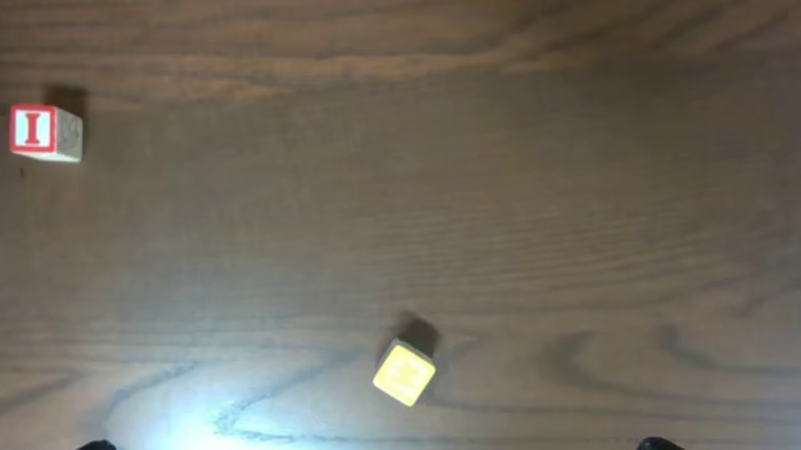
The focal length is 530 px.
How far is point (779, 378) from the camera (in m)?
0.359
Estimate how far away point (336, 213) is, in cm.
35.9
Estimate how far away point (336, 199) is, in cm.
35.8
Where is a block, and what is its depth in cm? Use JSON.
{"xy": [46, 129], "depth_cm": 32.8}
